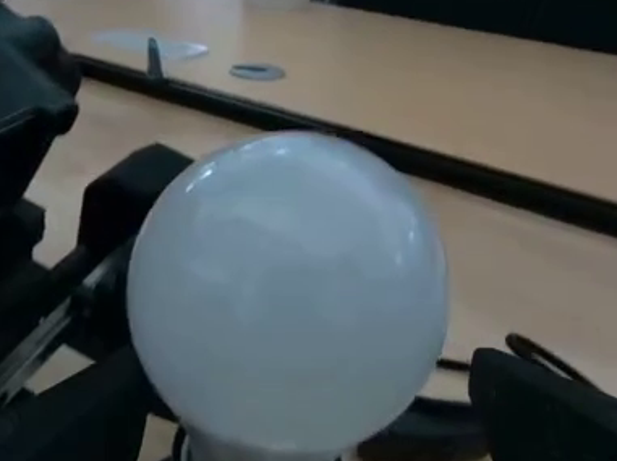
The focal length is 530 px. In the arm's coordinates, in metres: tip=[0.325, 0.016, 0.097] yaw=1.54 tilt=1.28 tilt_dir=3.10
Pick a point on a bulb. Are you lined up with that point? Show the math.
Bulb: pixel (285, 293)
Spot straight below the gripper: (313, 358)
Gap right in the picture ≈ -0.009 m
Gap up in the picture ≈ -0.016 m (measured in the arm's xy plane; from this camera angle, the point appears above the landing spot)
Picture right, in the arm's axes = (cos(yaw), sin(yaw)) = (cos(1.54), sin(1.54)) = (0.031, 1.000)
Picture up, in the arm's axes = (-sin(yaw), cos(yaw)) = (-1.000, 0.031)
Move = gap right · picture right + gap up · picture up = -0.009 · (0.031, 1.000) + (-0.016) · (-1.000, 0.031) = (0.016, -0.009) m
Target = tip + move = (0.325, 0.016) + (0.016, -0.009) = (0.341, 0.007) m
Distance to move = √(0.016² + (-0.009)²) = 0.018 m
Lined up (within 0.02 m)? 0.018 < 0.02, so yes
